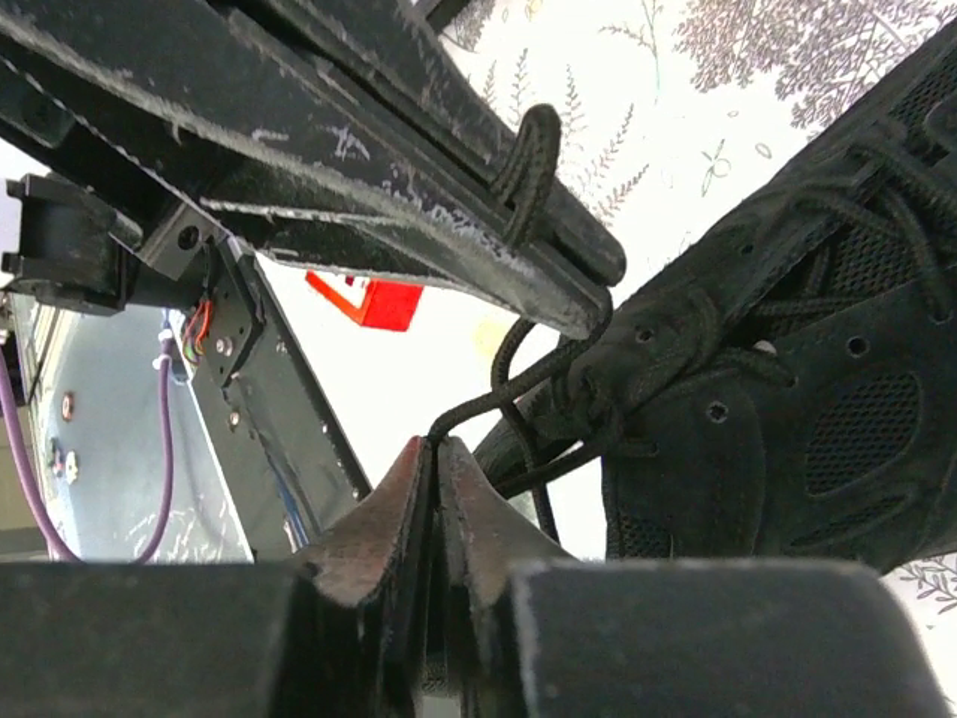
left or right the shoe at pixel (814, 392): Right
